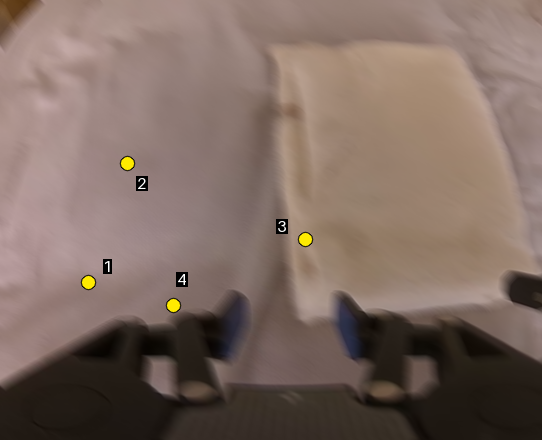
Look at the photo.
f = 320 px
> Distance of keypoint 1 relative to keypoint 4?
~3.1in
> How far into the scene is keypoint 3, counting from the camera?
~9.2in
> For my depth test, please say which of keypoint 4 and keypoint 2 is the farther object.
keypoint 2
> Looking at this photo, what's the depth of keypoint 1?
~9.2in
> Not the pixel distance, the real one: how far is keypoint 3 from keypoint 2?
~6.8in
